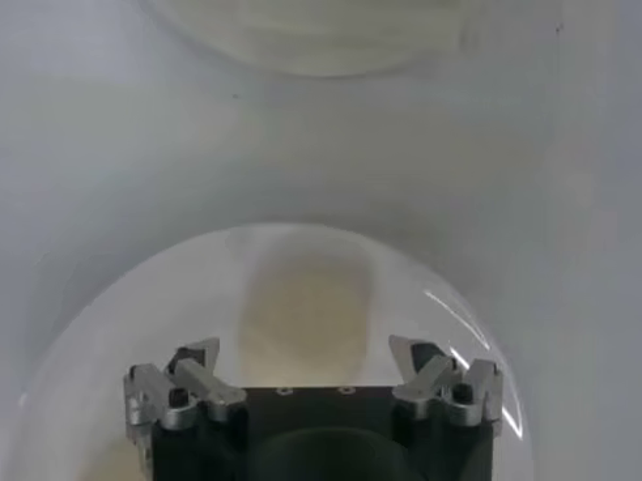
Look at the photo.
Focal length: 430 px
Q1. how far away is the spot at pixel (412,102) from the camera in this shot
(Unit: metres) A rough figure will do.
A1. 0.30 metres

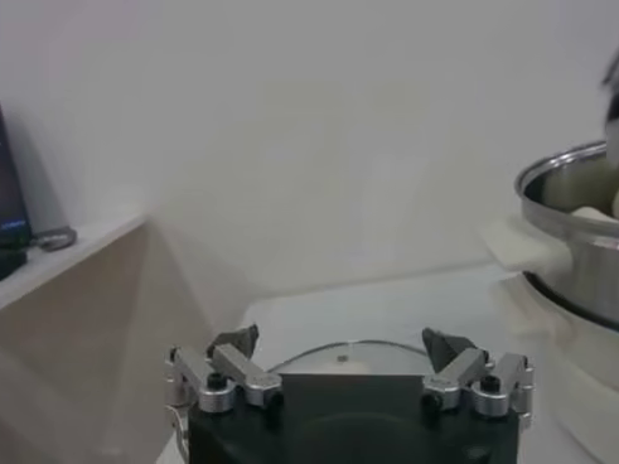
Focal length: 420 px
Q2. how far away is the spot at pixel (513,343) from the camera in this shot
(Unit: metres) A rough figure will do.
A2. 0.49 metres

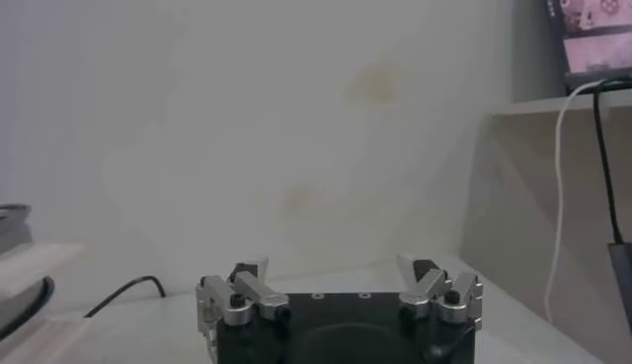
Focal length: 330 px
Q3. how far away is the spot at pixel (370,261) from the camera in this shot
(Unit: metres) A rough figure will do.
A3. 0.60 metres

